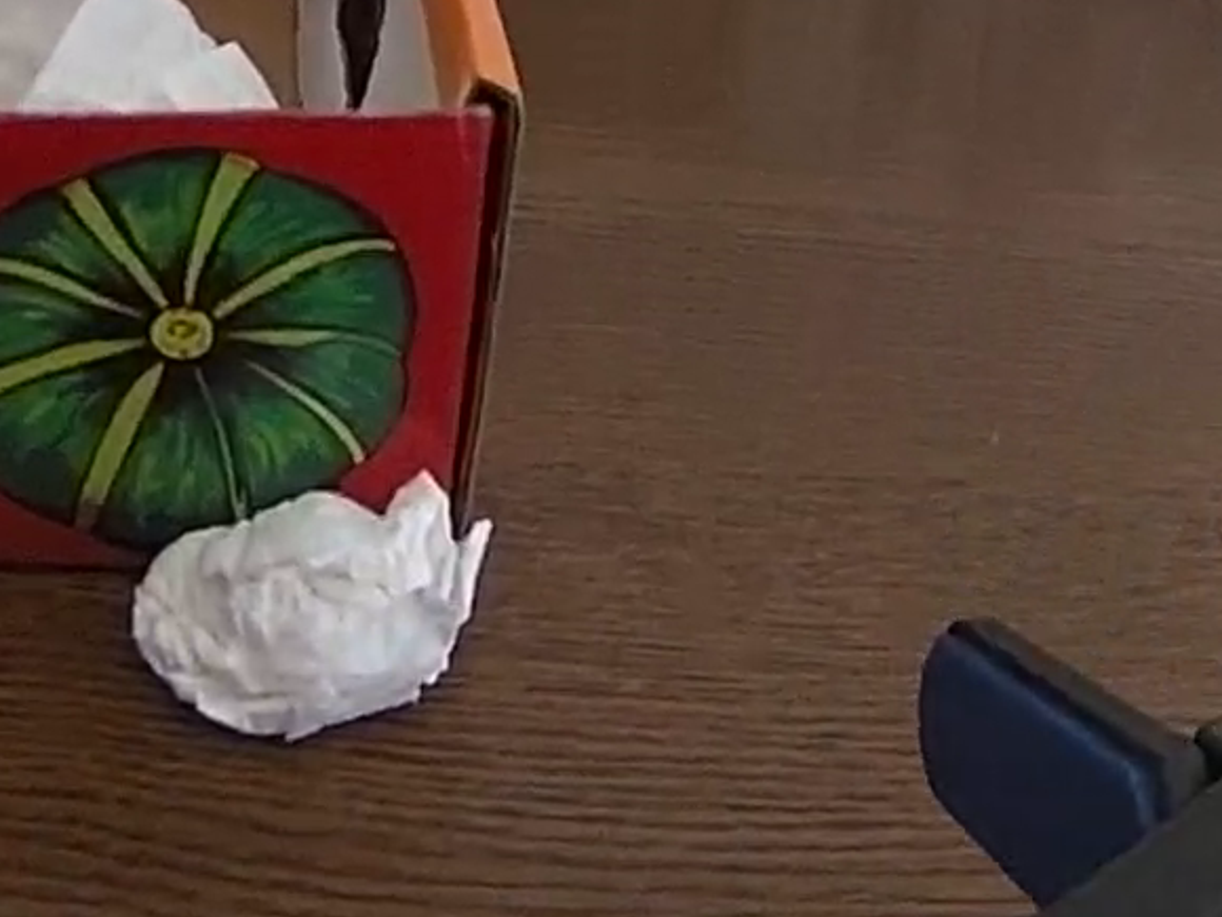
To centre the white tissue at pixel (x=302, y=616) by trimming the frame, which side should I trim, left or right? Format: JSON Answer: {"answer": "right"}
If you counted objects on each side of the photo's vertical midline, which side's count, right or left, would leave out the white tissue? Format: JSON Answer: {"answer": "right"}
